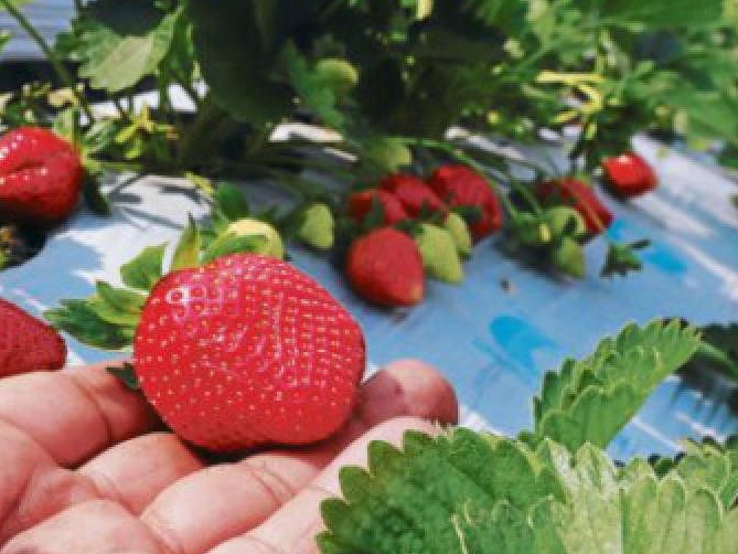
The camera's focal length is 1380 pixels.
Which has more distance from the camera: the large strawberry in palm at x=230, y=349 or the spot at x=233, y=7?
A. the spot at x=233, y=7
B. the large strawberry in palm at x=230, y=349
A
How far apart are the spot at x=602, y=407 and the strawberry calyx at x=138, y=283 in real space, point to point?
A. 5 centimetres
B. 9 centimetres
B
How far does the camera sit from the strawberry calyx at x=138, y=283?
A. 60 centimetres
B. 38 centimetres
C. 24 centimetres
C
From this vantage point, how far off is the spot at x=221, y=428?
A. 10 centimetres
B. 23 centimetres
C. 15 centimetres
B
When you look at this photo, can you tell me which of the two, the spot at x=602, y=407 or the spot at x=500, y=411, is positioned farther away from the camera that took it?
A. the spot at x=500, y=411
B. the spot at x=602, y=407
A
